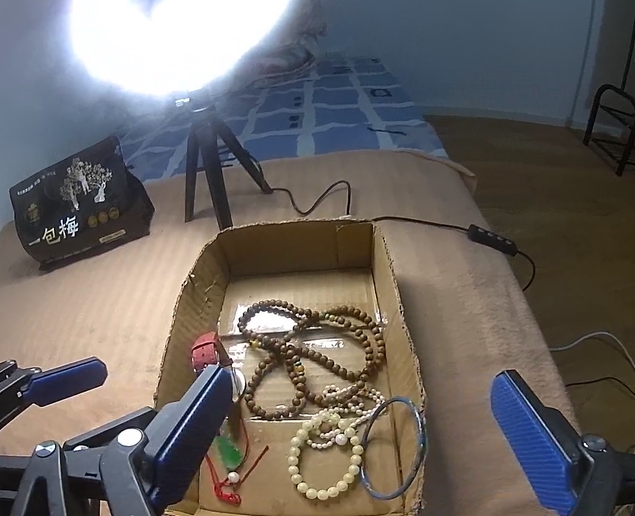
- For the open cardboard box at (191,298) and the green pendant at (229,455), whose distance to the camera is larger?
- Looks like the open cardboard box.
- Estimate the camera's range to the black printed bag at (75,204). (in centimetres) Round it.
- Maybe 41 cm.
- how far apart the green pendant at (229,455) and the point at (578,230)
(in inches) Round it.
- About 44 in, straight-line.
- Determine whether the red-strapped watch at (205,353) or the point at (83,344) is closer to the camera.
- The red-strapped watch at (205,353) sits closer.
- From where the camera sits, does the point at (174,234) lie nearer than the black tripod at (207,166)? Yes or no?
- no
